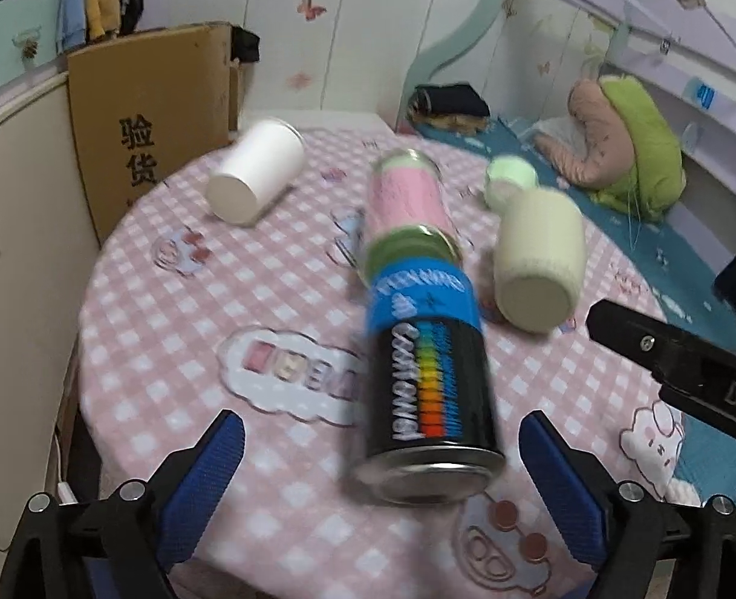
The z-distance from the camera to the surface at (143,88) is 0.711 metres.
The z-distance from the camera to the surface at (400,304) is 0.175 metres.
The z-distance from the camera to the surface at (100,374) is 0.178 metres.
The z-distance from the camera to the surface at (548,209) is 0.255 metres.
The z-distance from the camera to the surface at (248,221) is 0.294 metres.
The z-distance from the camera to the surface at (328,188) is 0.367 metres.
